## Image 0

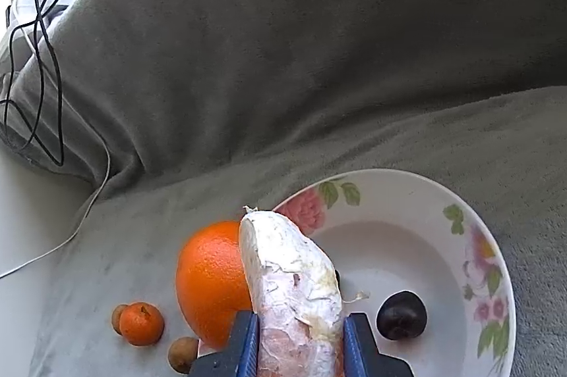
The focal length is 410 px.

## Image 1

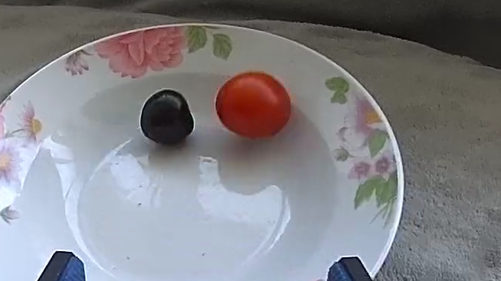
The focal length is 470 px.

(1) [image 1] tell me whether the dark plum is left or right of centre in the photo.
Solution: left
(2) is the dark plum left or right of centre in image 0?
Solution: right
